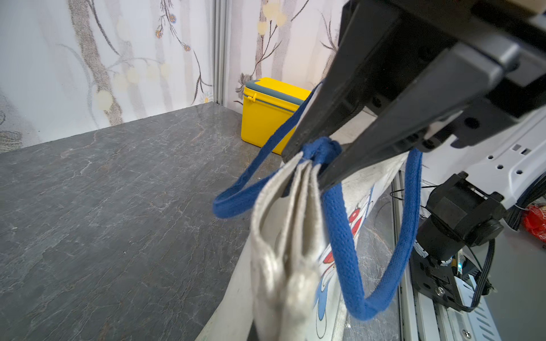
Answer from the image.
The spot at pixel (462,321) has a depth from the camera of 10.9 inches.
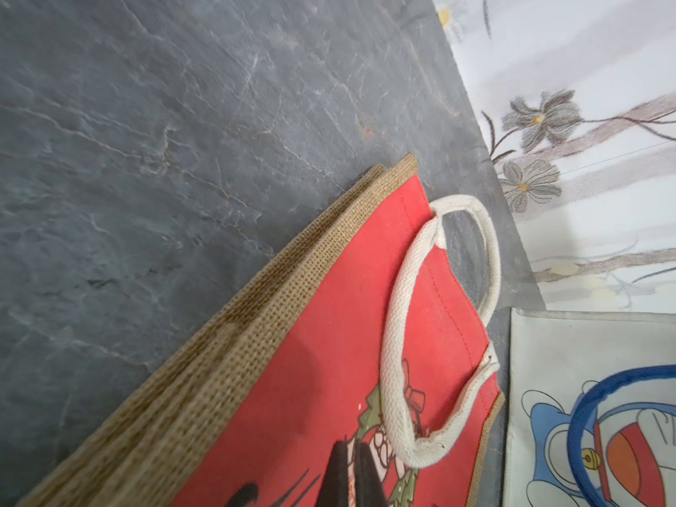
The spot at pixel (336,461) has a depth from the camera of 3.0 inches.
